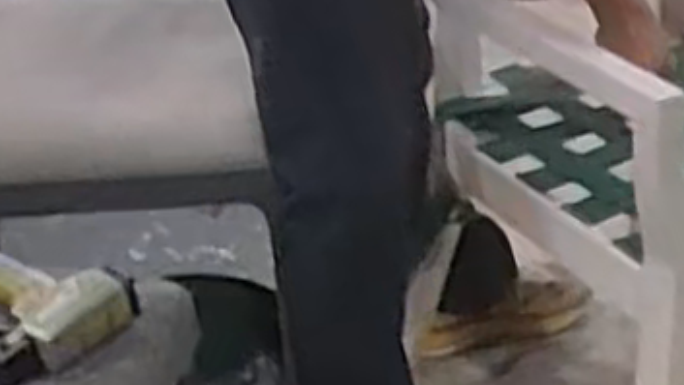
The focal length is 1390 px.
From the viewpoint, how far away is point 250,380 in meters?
1.88

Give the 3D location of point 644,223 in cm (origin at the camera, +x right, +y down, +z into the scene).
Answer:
(29.5, 3.1, 134.3)

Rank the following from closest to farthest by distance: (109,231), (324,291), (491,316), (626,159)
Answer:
(626,159)
(324,291)
(491,316)
(109,231)

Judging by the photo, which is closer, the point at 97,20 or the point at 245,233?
the point at 97,20

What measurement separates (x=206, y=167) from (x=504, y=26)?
35.3 cm

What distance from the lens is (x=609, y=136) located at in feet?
4.87

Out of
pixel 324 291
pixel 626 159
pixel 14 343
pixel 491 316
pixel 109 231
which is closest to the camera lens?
pixel 14 343

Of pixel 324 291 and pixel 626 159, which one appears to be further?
pixel 324 291

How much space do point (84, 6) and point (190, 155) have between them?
360 millimetres

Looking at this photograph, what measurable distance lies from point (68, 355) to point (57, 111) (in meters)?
0.53

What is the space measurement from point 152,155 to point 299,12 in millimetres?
360

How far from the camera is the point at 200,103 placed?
158.8cm

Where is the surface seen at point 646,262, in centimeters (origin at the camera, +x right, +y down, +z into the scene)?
(28.5, 6.6, 129.0)

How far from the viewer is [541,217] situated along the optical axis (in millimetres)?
1402

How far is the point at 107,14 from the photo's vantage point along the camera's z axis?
5.742ft

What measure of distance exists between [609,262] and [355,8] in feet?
1.90

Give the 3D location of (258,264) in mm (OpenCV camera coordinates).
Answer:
(-125, 108, 2120)

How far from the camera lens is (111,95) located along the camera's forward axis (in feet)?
5.29

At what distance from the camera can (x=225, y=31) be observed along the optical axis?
5.653 feet

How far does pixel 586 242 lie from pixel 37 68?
0.70 meters

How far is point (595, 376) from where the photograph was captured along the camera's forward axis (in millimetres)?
1842

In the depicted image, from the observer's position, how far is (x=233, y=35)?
1.72 metres
